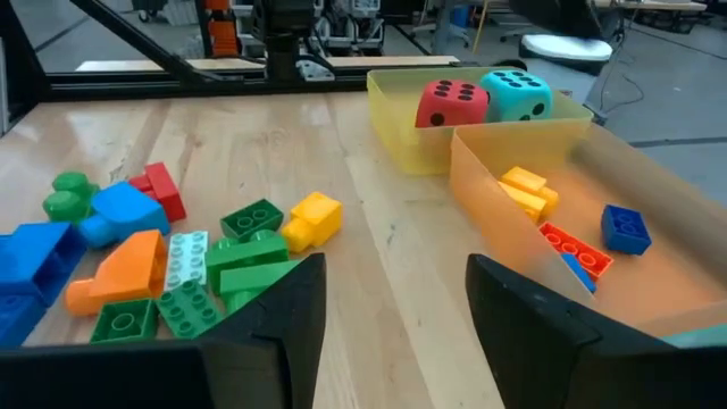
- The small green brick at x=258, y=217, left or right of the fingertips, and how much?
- Left 11.1 cm
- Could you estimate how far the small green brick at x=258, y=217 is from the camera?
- 34.3 cm
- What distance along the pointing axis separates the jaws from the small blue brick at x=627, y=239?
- 21.8 cm
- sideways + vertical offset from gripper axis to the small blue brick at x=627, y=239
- Right 23.7 cm; down 9.5 cm
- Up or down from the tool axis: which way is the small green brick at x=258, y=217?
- Down
